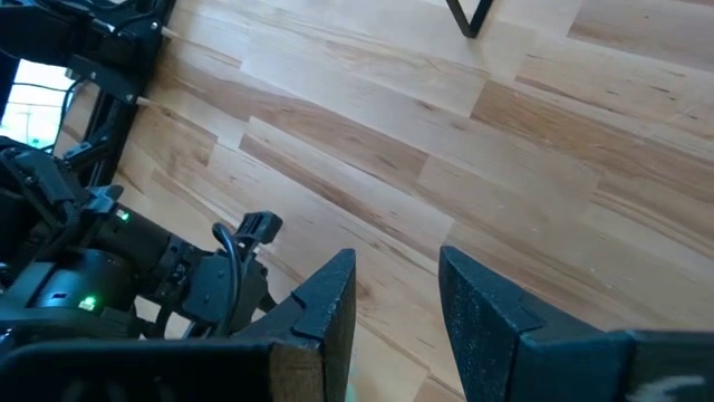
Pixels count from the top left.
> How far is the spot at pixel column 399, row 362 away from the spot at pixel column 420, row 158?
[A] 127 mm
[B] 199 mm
B
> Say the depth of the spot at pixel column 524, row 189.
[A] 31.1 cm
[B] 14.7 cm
A
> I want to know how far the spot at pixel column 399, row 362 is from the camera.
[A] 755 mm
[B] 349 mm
B
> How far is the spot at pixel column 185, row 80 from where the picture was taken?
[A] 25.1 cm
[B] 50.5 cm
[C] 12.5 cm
B
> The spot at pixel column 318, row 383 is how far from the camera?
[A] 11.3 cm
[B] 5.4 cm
B
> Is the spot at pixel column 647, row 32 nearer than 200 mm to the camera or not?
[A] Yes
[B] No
B
